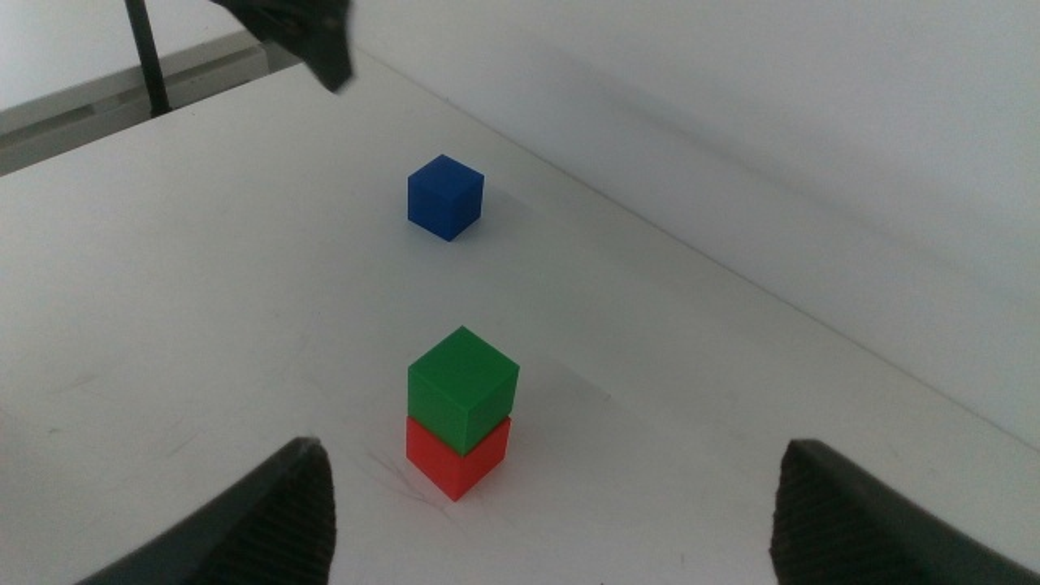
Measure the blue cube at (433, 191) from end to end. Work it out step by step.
Real span ≈ 7.9 cm
Opposite edges: (408, 177), (478, 215)
Span in pixels = √((478 - 408)² + (215 - 177)²) = 80 px
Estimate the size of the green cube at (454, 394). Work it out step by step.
Real span ≈ 6.8 cm
Opposite edges: (427, 429), (492, 348)
Span in pixels = √((492 - 427)² + (429 - 348)²) = 104 px
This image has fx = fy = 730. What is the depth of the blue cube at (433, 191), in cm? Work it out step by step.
Distance = focal length × real span / span in pixels = 730 × 7.9 / 80 = 72.1 cm
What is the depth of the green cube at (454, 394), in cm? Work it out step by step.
Distance = focal length × real span / span in pixels = 730 × 6.8 / 104 = 47.7 cm
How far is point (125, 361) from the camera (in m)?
0.57
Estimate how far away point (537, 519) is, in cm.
51.7
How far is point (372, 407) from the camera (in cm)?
56.5
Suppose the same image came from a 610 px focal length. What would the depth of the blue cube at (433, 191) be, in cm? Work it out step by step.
Distance = focal length × real span / span in pixels = 610 × 7.9 / 80 = 60.2 cm
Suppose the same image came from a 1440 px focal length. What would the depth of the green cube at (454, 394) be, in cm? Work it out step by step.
Distance = focal length × real span / span in pixels = 1440 × 6.8 / 104 = 94.2 cm
